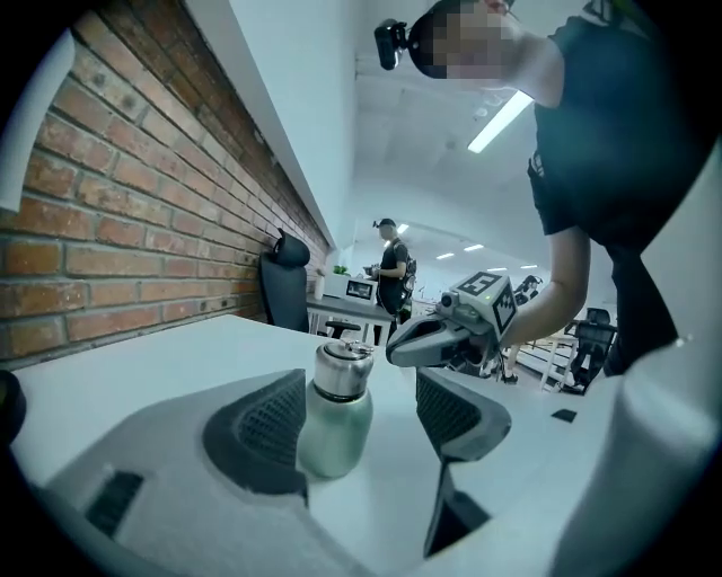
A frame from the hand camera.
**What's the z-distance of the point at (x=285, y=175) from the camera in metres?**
0.78 m

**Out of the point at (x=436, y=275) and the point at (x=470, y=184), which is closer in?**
The point at (x=470, y=184)

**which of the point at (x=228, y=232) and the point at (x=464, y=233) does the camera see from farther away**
The point at (x=464, y=233)

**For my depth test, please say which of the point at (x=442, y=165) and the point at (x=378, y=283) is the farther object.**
The point at (x=442, y=165)

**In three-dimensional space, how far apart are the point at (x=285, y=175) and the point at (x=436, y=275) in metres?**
4.39 m

